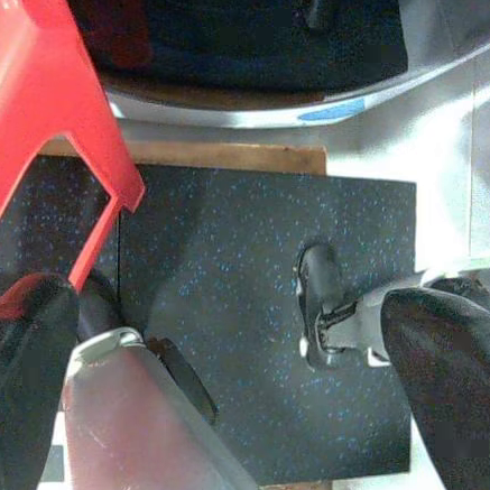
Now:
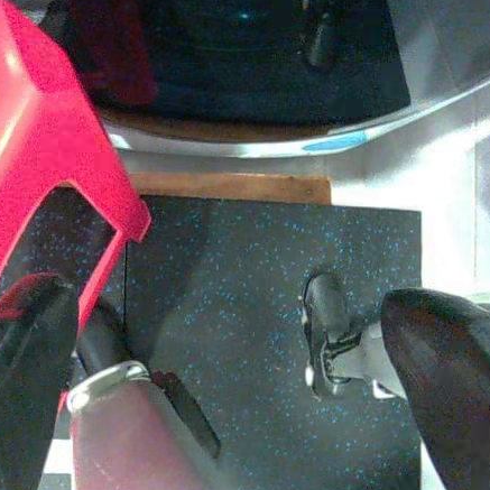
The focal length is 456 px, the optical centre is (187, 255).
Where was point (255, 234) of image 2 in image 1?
[250, 204]
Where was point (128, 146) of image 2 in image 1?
[123, 114]
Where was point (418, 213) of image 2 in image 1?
[413, 185]
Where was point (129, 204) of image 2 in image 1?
[124, 169]
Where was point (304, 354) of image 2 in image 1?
[298, 326]
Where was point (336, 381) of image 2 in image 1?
[330, 352]
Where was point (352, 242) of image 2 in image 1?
[347, 213]
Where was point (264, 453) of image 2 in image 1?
[258, 423]
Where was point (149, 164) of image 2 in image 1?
[142, 133]
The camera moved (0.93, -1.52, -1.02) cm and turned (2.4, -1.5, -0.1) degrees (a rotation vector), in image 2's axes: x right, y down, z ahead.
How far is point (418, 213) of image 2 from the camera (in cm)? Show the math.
Match in image 1: (413, 185)
Lens distortion: small
Without the rotation = (413, 185) rotated by (-2.4, 1.5, 0.1) degrees = (427, 204)
Shift in x = 427 - 418 = 9 px, too small to triangulate
Depth by eye ≈ 74.3 cm
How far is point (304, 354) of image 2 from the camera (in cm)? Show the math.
Match in image 1: (298, 326)
Lens distortion: small
Without the rotation = (298, 326) rotated by (-2.4, 1.5, 0.1) degrees = (311, 346)
Shift in y = 346 - 354 = -8 px, too small to triangulate
Depth by eye ≈ 70.1 cm
